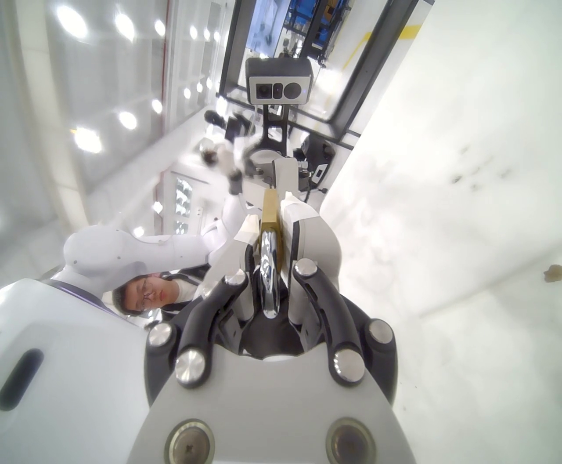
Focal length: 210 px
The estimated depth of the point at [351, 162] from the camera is 49.4 centimeters.
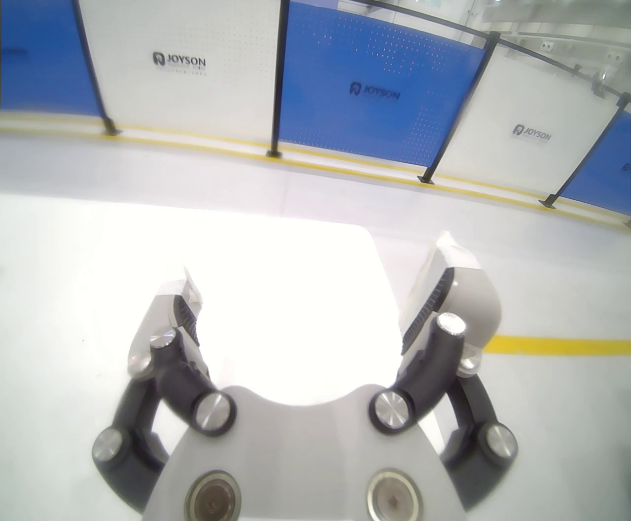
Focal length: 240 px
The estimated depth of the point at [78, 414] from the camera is 20.2 centimeters.
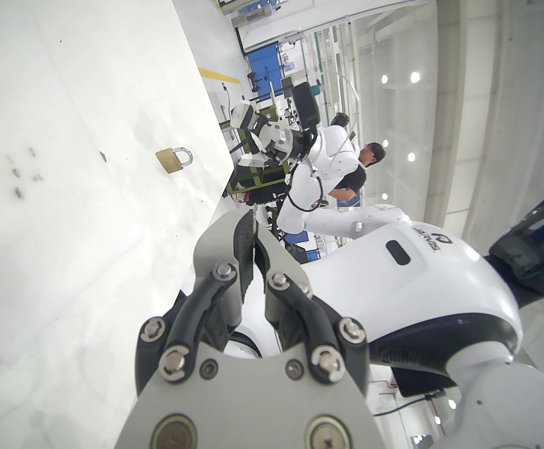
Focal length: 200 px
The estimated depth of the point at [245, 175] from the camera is 212.6 centimeters.
